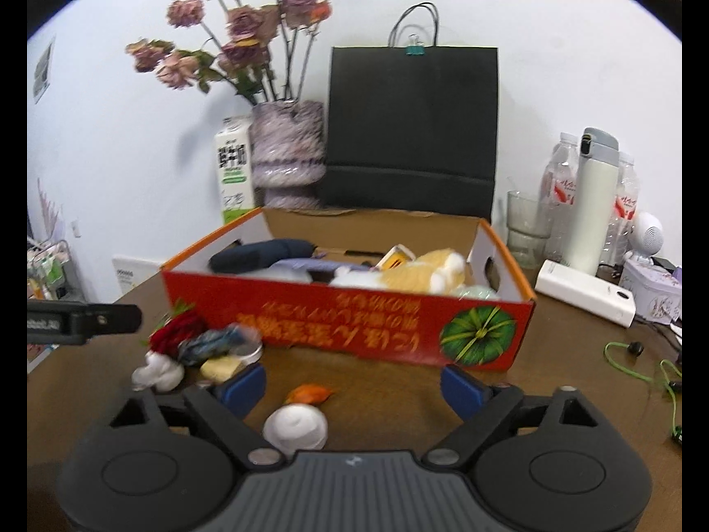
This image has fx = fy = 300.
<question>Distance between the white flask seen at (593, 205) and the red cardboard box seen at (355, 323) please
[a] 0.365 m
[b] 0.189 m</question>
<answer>a</answer>
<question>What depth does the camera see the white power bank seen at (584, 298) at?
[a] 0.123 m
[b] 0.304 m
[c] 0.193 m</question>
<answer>b</answer>
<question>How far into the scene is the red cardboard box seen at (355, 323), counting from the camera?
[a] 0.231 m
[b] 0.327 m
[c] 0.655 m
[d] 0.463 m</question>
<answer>a</answer>
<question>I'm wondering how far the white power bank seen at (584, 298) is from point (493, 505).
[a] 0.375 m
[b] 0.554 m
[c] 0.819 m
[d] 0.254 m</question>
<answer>a</answer>
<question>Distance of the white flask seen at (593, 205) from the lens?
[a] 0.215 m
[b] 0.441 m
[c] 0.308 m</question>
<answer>c</answer>
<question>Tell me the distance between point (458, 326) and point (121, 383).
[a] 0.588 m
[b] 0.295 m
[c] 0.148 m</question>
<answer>b</answer>
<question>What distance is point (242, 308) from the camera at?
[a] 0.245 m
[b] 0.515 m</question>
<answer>a</answer>
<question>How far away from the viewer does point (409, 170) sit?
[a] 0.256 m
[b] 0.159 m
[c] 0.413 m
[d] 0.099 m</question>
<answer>c</answer>
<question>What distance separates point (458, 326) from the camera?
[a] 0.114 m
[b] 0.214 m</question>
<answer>b</answer>
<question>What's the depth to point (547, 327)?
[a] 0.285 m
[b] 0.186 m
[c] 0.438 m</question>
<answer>a</answer>
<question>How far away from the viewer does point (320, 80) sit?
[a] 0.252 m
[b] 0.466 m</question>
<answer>b</answer>
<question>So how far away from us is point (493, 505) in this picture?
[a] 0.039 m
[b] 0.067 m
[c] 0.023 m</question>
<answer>a</answer>
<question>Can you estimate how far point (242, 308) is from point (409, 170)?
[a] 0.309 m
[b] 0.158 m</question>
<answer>a</answer>
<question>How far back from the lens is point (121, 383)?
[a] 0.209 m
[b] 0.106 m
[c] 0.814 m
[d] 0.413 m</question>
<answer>a</answer>
